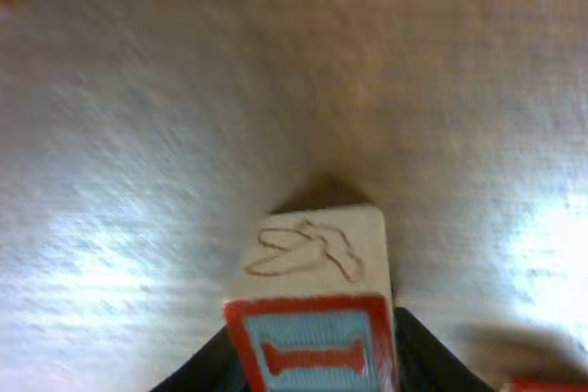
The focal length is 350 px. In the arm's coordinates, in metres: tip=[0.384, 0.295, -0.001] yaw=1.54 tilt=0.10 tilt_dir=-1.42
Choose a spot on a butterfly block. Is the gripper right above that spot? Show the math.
Butterfly block: at (308, 301)
Where the gripper would land: (325, 304)
Error right in the picture ≈ 0.000 m
Error up in the picture ≈ 0.029 m
Picture right, in the arm's axes = (cos(yaw), sin(yaw)) = (cos(1.54), sin(1.54)) = (0.031, 1.000)
Picture up, in the arm's axes = (-sin(yaw), cos(yaw)) = (-1.000, 0.031)
Move = error right · picture right + error up · picture up = 0.000 · (0.031, 1.000) + 0.029 · (-1.000, 0.031) = (-0.029, 0.001) m
Target = tip + move = (0.384, 0.295) + (-0.029, 0.001) = (0.355, 0.296) m
Length of the move = √((-0.029)² + 0.001²) = 0.029 m
Lined up (within 0.02 m)? 0.029 ≥ 0.02, so no
